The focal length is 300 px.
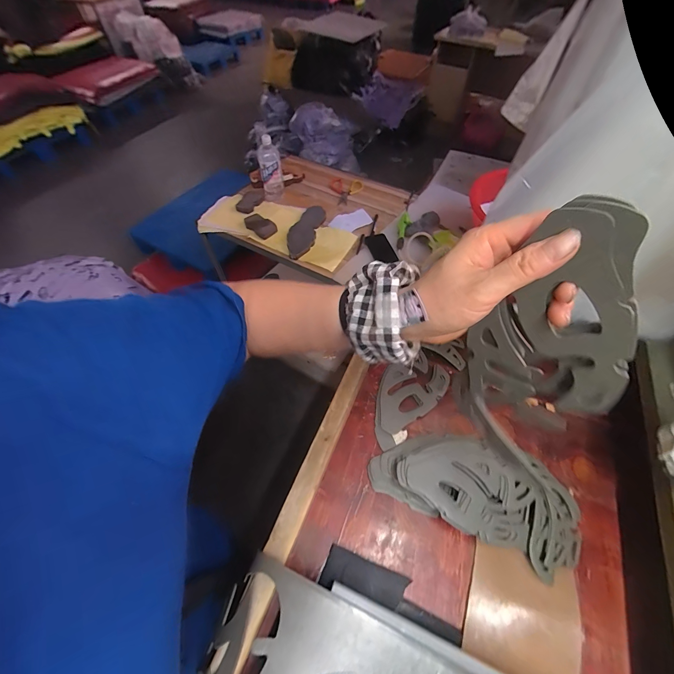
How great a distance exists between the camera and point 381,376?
0.547 m

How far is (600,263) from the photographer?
0.565ft

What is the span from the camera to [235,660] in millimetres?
323

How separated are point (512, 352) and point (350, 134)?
102.81 inches

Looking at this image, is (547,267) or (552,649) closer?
(547,267)

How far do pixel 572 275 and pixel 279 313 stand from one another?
0.221 metres

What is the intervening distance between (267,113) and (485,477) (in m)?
2.763

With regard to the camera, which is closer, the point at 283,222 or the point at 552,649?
the point at 552,649

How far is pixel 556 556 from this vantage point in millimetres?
378

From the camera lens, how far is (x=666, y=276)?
0.329 meters

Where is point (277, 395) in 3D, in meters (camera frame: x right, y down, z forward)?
(-0.263, 0.261, 1.349)

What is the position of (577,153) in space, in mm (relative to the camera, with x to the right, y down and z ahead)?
(215, -165, 272)

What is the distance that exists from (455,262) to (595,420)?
49.4 centimetres

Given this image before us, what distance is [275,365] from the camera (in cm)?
135.6

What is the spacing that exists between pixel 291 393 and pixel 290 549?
987 millimetres

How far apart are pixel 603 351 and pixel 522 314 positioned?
52 millimetres

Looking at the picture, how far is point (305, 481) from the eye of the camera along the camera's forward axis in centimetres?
43.5

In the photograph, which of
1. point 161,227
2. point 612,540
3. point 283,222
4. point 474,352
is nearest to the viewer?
point 474,352

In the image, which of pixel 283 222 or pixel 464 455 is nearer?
pixel 464 455

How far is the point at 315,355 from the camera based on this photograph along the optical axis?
4.027 ft

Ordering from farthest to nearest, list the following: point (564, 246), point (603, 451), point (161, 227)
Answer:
point (161, 227) → point (603, 451) → point (564, 246)

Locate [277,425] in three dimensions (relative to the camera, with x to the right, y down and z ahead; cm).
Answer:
(-25.7, 38.3, 131.8)

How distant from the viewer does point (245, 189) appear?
1239 millimetres
